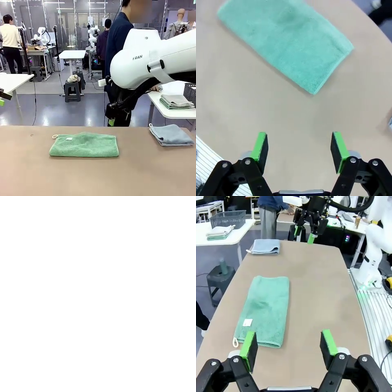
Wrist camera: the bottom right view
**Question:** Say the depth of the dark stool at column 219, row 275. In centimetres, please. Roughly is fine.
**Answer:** 139 centimetres or so.

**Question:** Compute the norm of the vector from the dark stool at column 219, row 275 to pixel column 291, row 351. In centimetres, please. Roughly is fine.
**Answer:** About 126 centimetres, straight-line.

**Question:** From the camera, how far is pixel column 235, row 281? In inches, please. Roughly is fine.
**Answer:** Approximately 26 inches.

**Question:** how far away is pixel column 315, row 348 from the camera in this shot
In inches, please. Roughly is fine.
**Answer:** Estimated at 18 inches.

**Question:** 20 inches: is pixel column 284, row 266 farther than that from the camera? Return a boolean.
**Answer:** true

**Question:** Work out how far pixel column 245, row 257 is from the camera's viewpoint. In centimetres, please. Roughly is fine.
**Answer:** It's 81 centimetres away.

